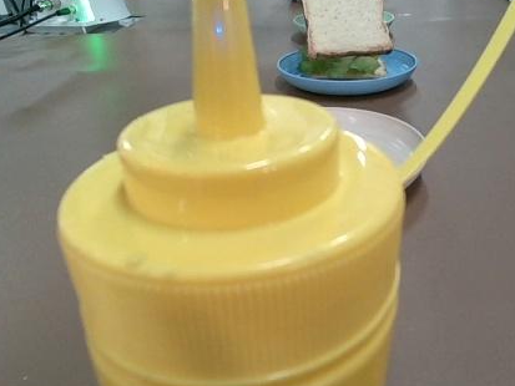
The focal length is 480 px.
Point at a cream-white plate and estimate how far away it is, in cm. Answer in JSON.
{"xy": [390, 135], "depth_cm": 48.3}
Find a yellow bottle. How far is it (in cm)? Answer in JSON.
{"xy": [230, 243], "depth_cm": 6.8}
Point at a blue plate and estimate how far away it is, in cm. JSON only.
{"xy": [360, 87], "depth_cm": 61.1}
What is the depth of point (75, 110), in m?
0.63
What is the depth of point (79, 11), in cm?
106.8
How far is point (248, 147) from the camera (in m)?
0.07
